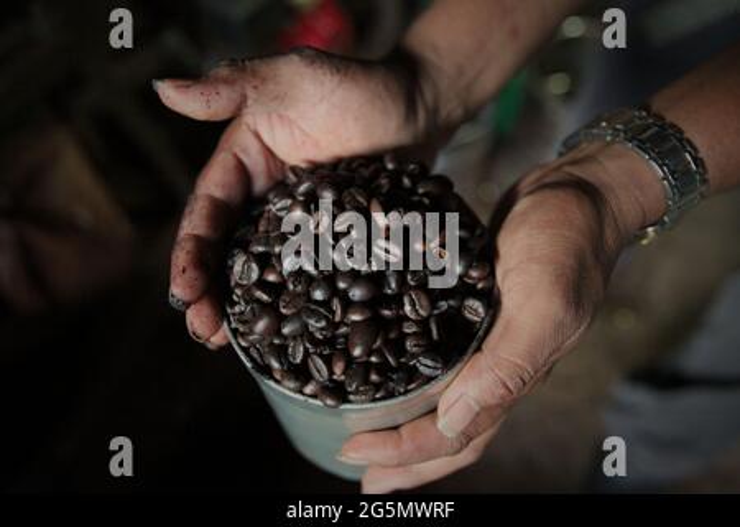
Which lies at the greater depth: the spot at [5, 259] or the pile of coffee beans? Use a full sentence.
Seen from the camera, of the spot at [5, 259] and the pile of coffee beans the further one is the spot at [5, 259].
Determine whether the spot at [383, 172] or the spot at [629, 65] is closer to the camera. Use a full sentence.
Of the spot at [383, 172] and the spot at [629, 65], nearest the camera position is the spot at [383, 172].
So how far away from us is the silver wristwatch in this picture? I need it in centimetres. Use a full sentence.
The silver wristwatch sits 47.6 cm from the camera.
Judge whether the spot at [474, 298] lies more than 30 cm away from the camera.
Yes
